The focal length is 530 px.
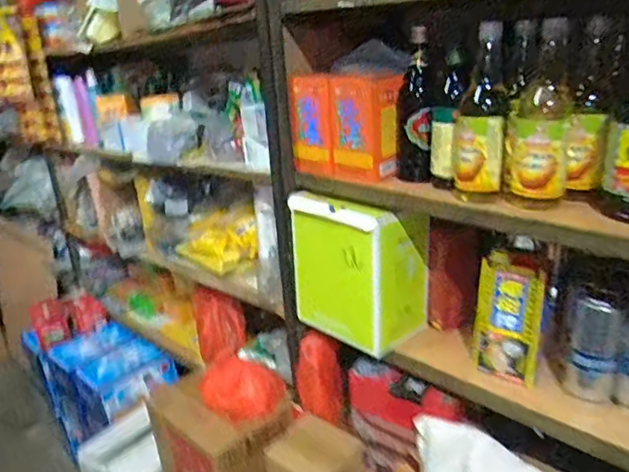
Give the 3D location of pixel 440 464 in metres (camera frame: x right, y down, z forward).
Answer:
(0.202, 0.367, 0.847)

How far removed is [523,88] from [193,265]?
953 millimetres

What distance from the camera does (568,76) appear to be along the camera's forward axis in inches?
27.82

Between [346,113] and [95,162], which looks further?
[95,162]

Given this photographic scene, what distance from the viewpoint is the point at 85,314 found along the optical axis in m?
1.91

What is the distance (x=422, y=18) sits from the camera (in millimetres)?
815

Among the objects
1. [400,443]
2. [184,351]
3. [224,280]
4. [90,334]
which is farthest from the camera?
[90,334]

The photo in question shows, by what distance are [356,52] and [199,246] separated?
0.66 m

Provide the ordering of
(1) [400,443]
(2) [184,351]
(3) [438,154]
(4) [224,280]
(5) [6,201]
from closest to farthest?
(3) [438,154] → (1) [400,443] → (4) [224,280] → (2) [184,351] → (5) [6,201]

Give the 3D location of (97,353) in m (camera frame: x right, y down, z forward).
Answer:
(-0.723, 0.392, 1.756)

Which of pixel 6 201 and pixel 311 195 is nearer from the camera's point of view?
pixel 311 195

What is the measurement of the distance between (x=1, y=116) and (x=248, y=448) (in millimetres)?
1891

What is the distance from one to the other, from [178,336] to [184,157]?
0.69 m

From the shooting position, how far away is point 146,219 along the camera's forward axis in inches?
61.79

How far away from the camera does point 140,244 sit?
161.7 centimetres

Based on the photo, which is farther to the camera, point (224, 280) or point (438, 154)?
point (224, 280)

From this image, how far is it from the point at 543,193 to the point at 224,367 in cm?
83.5

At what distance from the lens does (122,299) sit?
6.690ft

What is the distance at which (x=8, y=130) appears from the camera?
2310 millimetres

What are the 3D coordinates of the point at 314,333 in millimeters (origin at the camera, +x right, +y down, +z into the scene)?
(1, 202, 1094)

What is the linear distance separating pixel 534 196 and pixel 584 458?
1.272 feet

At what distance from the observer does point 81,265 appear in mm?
2102

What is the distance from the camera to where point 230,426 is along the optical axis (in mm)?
1146
